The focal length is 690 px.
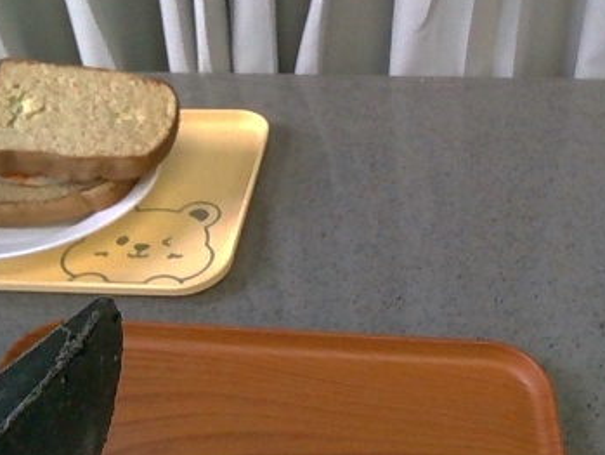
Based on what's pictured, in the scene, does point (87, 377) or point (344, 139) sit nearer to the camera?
point (87, 377)

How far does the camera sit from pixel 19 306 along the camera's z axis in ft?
1.500

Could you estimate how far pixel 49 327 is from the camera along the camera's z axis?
0.440 metres

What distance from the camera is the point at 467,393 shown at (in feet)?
1.237

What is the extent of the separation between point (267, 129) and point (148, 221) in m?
0.140

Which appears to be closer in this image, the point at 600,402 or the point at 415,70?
the point at 600,402

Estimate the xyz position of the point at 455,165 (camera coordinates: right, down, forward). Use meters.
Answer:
(0.124, -0.050, 0.551)

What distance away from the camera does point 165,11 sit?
2.174 ft

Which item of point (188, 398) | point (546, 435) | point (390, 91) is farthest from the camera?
point (390, 91)

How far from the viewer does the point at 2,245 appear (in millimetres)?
490

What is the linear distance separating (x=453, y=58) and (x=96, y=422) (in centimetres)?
60.9

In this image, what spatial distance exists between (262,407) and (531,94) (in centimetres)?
41.7

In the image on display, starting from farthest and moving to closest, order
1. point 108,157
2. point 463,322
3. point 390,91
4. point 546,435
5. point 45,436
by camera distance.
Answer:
point 390,91 > point 108,157 > point 463,322 > point 546,435 > point 45,436

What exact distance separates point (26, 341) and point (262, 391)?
0.486 feet

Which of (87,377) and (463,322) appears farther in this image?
(463,322)

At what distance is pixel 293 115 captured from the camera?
629 mm

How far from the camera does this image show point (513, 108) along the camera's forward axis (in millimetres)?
620

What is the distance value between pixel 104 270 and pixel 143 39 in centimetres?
33.4

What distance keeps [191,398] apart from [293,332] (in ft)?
0.221

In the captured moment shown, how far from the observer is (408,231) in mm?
489

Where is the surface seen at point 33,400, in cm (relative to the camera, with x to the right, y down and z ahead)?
(-2.9, 1.9, 8.0)

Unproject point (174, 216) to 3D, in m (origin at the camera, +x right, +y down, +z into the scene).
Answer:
(-0.093, -0.009, 0.516)

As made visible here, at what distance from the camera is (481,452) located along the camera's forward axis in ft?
1.146
